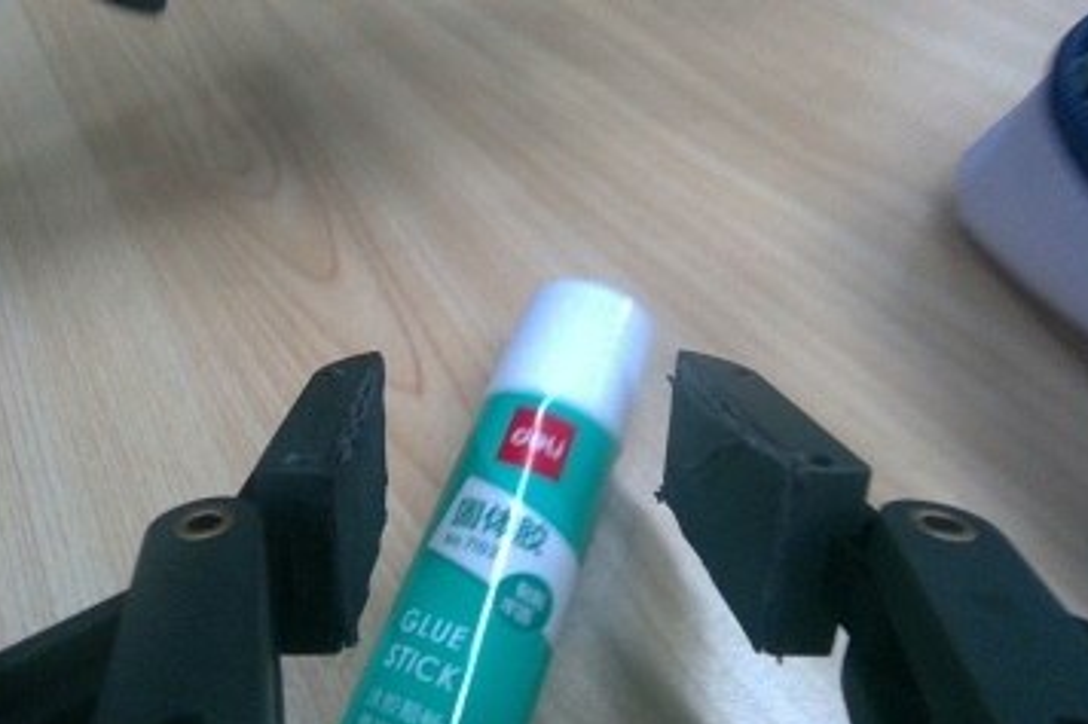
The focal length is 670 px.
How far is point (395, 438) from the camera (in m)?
0.133
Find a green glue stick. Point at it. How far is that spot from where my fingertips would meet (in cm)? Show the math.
Where the fingertips would meet: at (525, 404), depth ≈ 11.2 cm
Green glue stick: at (499, 536), depth ≈ 10.0 cm
Ahead = object depth - fingertip depth = 10.0 - 11.2 = -1.2 cm
Right of the fingertips ≈ -0.5 cm
Down from the fingertips ≈ 1.9 cm
Straight-line distance = √(ahead² + right² + down²) = √((-1.2)² + (-0.5)² + 1.9²) = 2.3 cm
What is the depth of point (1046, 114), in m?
0.114
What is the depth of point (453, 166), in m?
0.179
